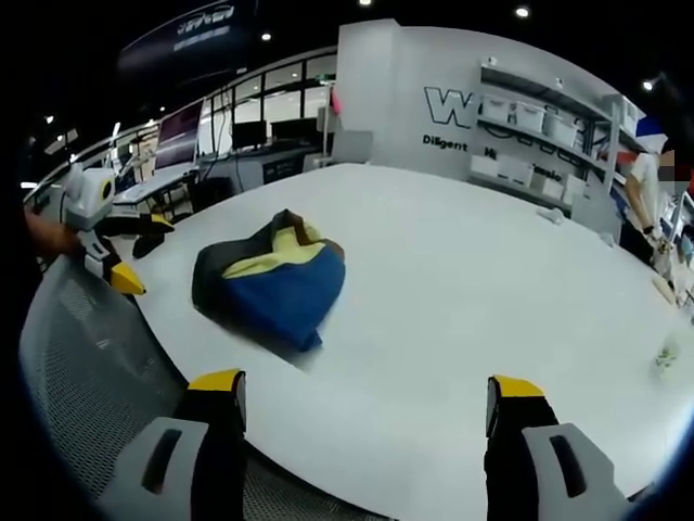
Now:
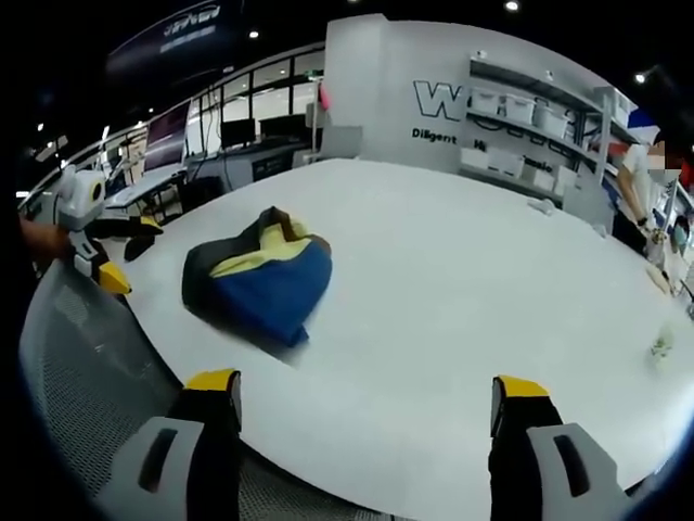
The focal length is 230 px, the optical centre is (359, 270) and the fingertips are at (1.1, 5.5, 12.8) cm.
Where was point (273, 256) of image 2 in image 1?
[287, 260]
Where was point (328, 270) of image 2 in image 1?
[341, 275]
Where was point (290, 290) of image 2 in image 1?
[302, 294]
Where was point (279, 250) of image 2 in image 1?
[292, 253]
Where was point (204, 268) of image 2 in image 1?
[216, 269]
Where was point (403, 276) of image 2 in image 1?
[415, 282]
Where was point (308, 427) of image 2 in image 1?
[317, 430]
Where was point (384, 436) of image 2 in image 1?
[391, 442]
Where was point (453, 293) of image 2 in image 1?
[463, 300]
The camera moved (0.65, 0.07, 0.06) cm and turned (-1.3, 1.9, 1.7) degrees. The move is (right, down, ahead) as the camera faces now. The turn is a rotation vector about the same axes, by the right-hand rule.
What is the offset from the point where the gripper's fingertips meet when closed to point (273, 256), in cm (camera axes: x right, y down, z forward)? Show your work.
Same point in image 1: (287, 260)
Lens distortion: small
With the camera's turn undone = (287, 260) rotated by (1.3, -1.9, -1.7) degrees = (278, 257)
Disparity in x = 278 - 273 = 5 px, too small to triangulate
Depth ≈ 25.7 cm
Right of the camera ≈ -10.1 cm
Down from the camera ≈ -1.7 cm
Offset = (right, down, depth) - fingertips = (-10.1, -1.7, 25.7) - (1.1, 5.5, 12.8) = (-11.2, -7.2, 12.9) cm
Would the fingertips close on that exact spot? no
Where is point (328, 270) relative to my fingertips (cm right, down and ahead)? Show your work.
Same point in image 1: (341, 275)
Lens distortion: small
With the camera's turn undone = (341, 275) rotated by (1.3, -1.9, -1.7) degrees = (333, 270)
Disparity in x = 333 - 328 = 5 px, too small to triangulate
Depth ≈ 29.6 cm
Right of the camera = (x - centre x) * depth / focal length = (328 - 359) * 29.6 / 230 = -4.0 cm
Down from the camera = (y - centre y) * depth / focal length = (270 - 270) * 29.6 / 230 = 0.0 cm
Offset = (right, down, depth) - fingertips = (-4.0, 0.0, 29.6) - (1.1, 5.5, 12.8) = (-5.1, -5.5, 16.8) cm
Would the fingertips close on that exact spot? no
